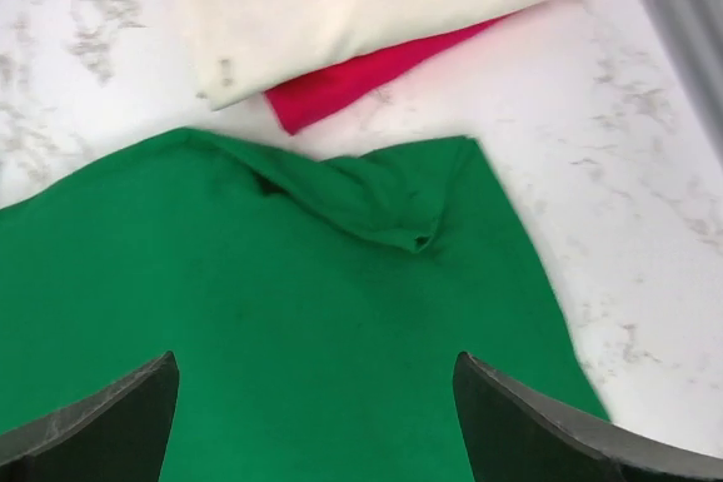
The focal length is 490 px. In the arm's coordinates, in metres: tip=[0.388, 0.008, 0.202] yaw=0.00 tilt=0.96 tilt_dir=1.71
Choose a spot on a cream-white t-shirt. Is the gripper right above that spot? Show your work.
Cream-white t-shirt: pixel (299, 29)
Going straight down, the gripper lands at: (368, 354)
Gap right in the picture ≈ -0.033 m
Gap up in the picture ≈ 0.193 m
Picture right, in the arm's axes = (cos(yaw), sin(yaw)) = (cos(0.00), sin(0.00)) = (1.000, 0.000)
Picture up, in the arm's axes = (-sin(yaw), cos(yaw)) = (0.000, 1.000)
Move = gap right · picture right + gap up · picture up = -0.033 · (1.000, 0.000) + 0.193 · (0.000, 1.000) = (-0.033, 0.193) m
Goal = tip + move = (0.388, 0.008) + (-0.033, 0.193) = (0.355, 0.201) m
Length of the move = √((-0.033)² + 0.193²) = 0.196 m
Lined up (within 0.02 m)? 0.196 ≥ 0.02, so no
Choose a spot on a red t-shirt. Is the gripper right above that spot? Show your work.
Red t-shirt: pixel (360, 80)
Going straight down, the gripper lands at: (368, 354)
Gap right in the picture ≈ -0.001 m
Gap up in the picture ≈ 0.179 m
Picture right, in the arm's axes = (cos(yaw), sin(yaw)) = (cos(0.00), sin(0.00)) = (1.000, 0.000)
Picture up, in the arm's axes = (-sin(yaw), cos(yaw)) = (0.000, 1.000)
Move = gap right · picture right + gap up · picture up = -0.001 · (1.000, 0.000) + 0.179 · (0.000, 1.000) = (-0.001, 0.179) m
Goal = tip + move = (0.388, 0.008) + (-0.001, 0.179) = (0.387, 0.187) m
Length of the move = √((-0.001)² + 0.179²) = 0.179 m
Lined up (within 0.02 m)? 0.179 ≥ 0.02, so no
